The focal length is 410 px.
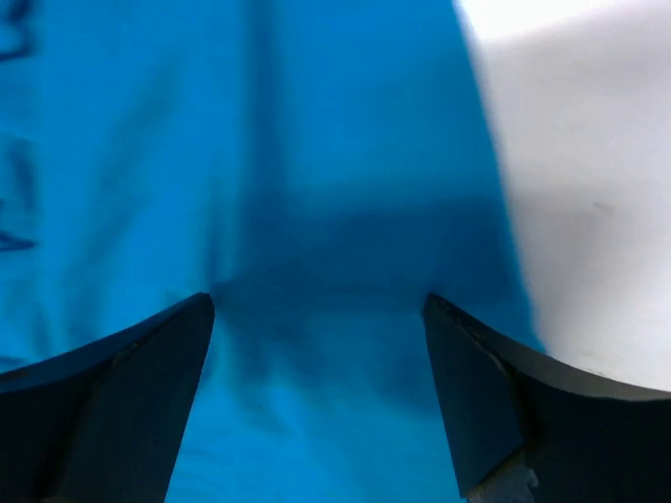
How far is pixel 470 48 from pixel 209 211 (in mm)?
103

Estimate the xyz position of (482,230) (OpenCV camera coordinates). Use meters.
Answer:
(0.047, -0.009, 0.132)

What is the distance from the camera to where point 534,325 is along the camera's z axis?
0.470ft

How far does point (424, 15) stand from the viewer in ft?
0.353

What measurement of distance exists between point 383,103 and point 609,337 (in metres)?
0.109

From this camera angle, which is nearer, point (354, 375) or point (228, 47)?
point (228, 47)

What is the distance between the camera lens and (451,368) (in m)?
0.119

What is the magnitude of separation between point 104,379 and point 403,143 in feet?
0.327

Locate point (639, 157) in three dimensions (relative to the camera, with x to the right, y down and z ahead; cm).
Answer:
(8.2, -2.7, 10.9)

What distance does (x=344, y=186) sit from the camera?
0.137 meters

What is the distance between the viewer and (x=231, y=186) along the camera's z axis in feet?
0.487

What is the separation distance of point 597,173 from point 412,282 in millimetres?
65

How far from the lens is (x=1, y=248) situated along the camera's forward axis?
0.175 meters

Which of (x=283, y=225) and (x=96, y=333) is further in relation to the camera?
(x=96, y=333)

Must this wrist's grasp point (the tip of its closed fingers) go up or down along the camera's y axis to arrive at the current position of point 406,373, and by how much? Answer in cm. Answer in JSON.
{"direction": "down", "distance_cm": 2.8}

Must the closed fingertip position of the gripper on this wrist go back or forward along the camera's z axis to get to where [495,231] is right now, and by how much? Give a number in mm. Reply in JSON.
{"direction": "back", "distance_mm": 19}

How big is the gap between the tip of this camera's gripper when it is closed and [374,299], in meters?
0.021

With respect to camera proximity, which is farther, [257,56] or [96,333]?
[96,333]

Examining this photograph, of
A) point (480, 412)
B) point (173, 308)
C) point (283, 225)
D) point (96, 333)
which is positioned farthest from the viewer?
point (96, 333)

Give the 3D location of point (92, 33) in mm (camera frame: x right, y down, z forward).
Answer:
(-81, -75, 136)

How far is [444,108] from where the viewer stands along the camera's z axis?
0.386 ft

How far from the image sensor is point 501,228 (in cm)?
13.0

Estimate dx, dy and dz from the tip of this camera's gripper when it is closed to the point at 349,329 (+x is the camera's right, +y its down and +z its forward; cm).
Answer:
(1.2, 1.0, 0.5)

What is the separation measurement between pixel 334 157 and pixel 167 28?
0.218ft

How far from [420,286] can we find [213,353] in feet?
0.294

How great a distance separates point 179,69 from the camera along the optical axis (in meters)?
0.134

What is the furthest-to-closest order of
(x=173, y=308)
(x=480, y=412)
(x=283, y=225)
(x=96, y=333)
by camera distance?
(x=96, y=333)
(x=283, y=225)
(x=173, y=308)
(x=480, y=412)
